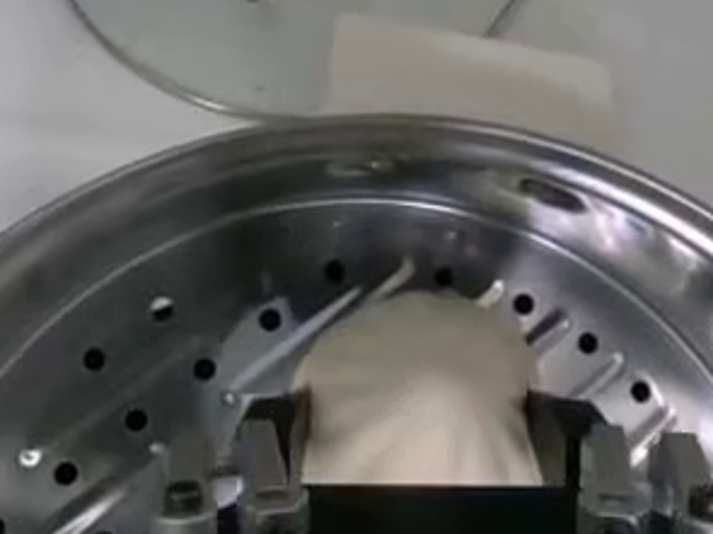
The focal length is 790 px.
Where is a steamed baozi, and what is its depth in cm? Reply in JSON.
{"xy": [416, 402], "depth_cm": 22.6}
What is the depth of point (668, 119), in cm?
44.1
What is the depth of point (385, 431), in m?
0.23
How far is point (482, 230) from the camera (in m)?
0.24
